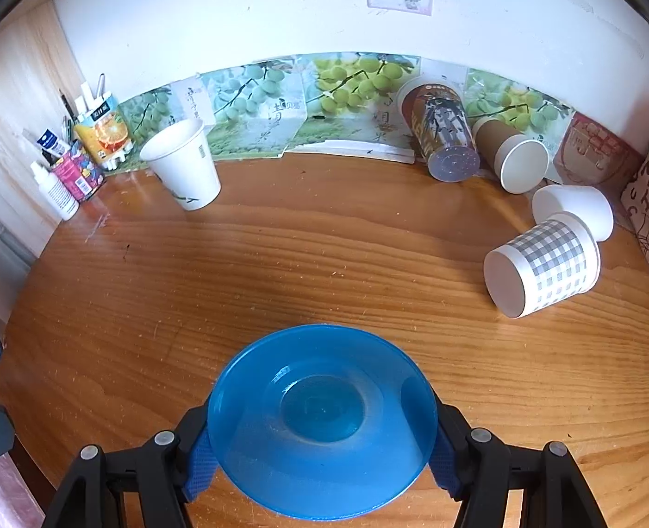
1. Find which of the wooden table @ (320, 264) and the point at (315, 351) lies farther from the camera.
The wooden table @ (320, 264)
2. Camera distance of the translucent blue plastic cup @ (322, 422)?
3.2in
3. The point at (315, 351) and the translucent blue plastic cup @ (322, 422): distance?
0.9in
4. Give an estimate of the distance between the wooden table @ (320, 264) and the point at (230, 391).
6.2in
5. Depth order question: does the point at (332, 213) come after the point at (373, 299) going away from the camera?
Yes
6. camera to the point at (230, 391) distance pls
3.2in
